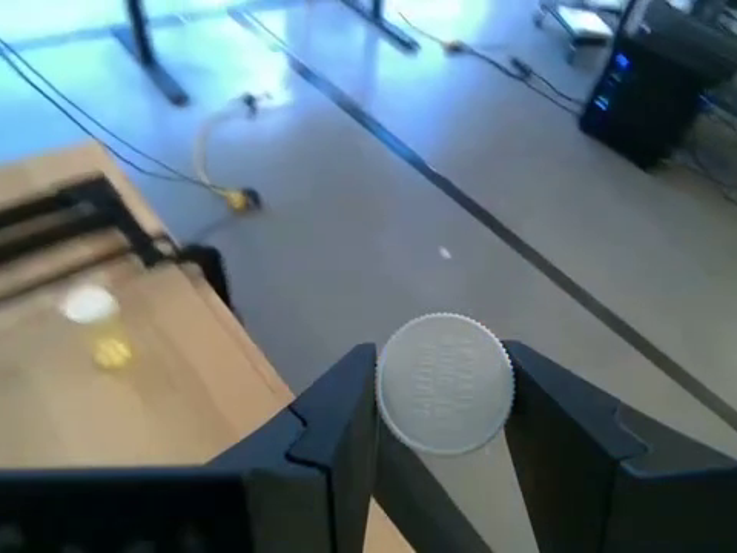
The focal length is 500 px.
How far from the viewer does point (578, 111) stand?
2.707m

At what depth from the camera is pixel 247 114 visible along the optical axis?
7.562 ft

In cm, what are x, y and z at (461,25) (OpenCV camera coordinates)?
(61.1, -164.4, 321.9)

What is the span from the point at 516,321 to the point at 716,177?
1.616m

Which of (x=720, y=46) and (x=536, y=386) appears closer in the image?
(x=536, y=386)

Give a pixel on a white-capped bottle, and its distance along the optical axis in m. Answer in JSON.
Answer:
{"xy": [444, 383], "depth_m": 0.092}

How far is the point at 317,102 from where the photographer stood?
2.442m

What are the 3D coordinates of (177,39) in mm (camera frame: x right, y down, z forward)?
(-992, -1236, 2637)

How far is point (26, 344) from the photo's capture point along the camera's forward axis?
343mm

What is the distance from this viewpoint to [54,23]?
2.561 m

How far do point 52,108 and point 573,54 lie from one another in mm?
2936

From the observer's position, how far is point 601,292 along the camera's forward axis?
1.838 m

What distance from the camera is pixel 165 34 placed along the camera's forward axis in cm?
265.2

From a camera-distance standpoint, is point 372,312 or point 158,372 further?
point 372,312

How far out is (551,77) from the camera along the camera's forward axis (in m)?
2.920

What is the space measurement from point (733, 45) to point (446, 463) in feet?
7.602

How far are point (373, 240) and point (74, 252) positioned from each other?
1349 millimetres

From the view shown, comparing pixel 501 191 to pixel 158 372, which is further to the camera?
pixel 501 191
